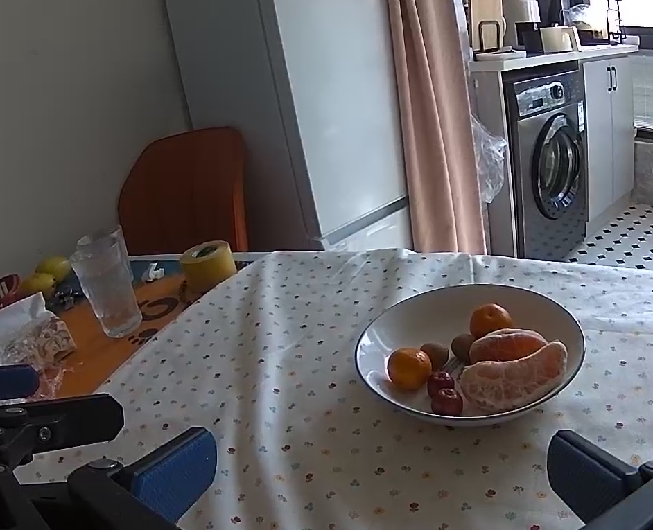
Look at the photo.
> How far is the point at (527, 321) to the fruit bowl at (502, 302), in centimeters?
3.6 cm
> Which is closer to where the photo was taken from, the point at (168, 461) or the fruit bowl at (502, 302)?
the point at (168, 461)
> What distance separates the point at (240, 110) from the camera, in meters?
1.316 m
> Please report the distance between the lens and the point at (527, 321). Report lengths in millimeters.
477 mm
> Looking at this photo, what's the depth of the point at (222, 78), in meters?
1.324 m
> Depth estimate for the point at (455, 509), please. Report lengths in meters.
0.325 m
